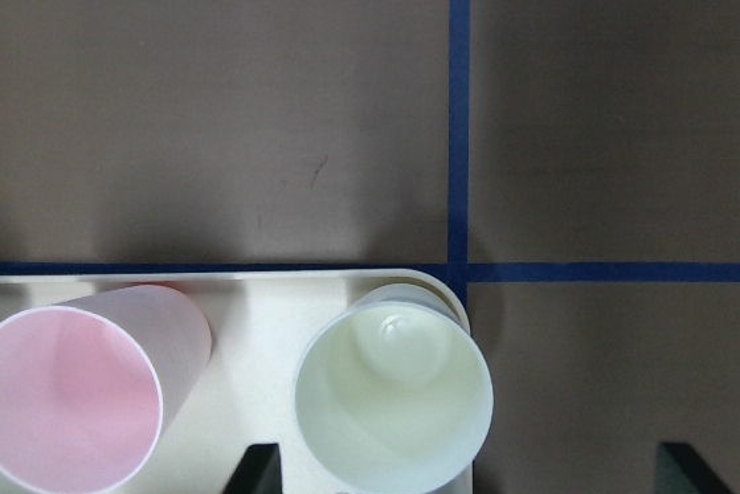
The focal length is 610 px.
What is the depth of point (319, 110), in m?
0.30
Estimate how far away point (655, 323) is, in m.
0.32
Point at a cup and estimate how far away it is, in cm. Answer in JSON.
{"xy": [101, 368], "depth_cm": 29.4}
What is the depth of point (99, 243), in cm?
30.9
